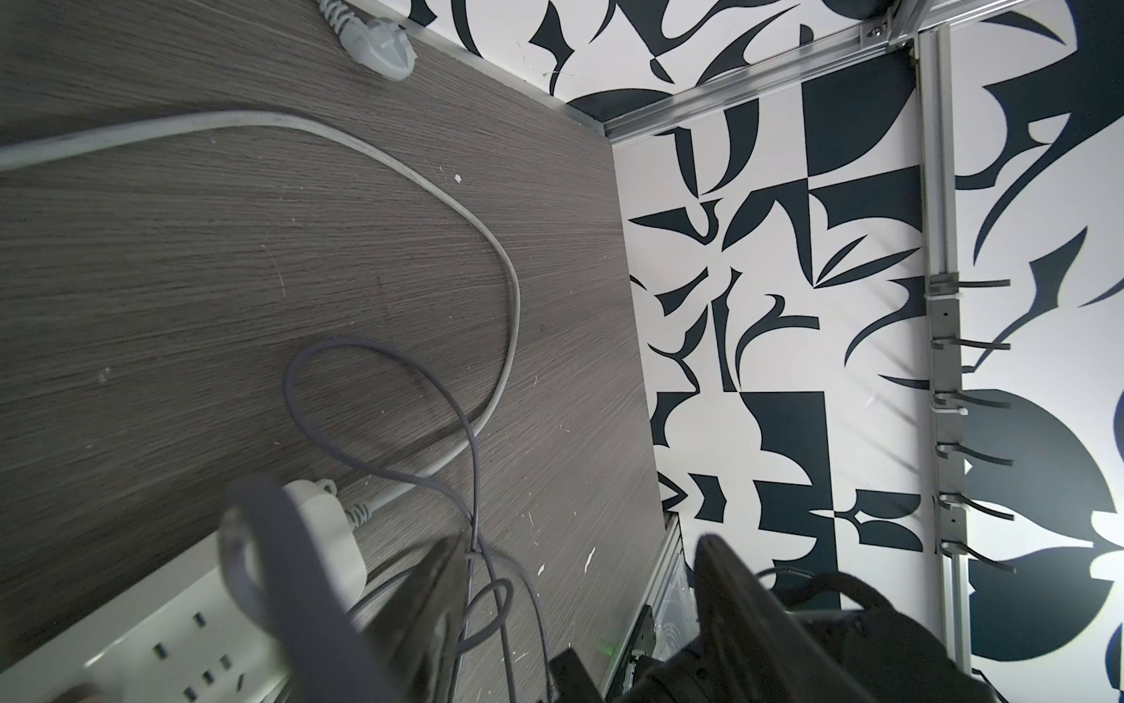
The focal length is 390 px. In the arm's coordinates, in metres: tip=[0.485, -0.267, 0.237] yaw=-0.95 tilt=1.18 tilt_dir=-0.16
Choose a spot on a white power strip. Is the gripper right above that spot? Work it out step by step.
White power strip: at (170, 642)
Going straight down, the gripper lands at: (573, 560)
Gap right in the picture ≈ -0.023 m
Gap up in the picture ≈ -0.040 m
Picture right, in the arm's axes = (cos(yaw), sin(yaw)) = (cos(-0.95), sin(-0.95)) = (0.582, -0.813)
Picture up, in the arm's axes = (-sin(yaw), cos(yaw)) = (0.813, 0.582)
Move = gap right · picture right + gap up · picture up = -0.023 · (0.582, -0.813) + (-0.040) · (0.813, 0.582) = (-0.046, -0.005) m
New position = tip + move = (0.485, -0.267) + (-0.046, -0.005) = (0.439, -0.272) m
Distance to move = √((-0.046)² + (-0.005)²) = 0.046 m
Lined up (within 0.02 m)? 0.046 ≥ 0.02, so no
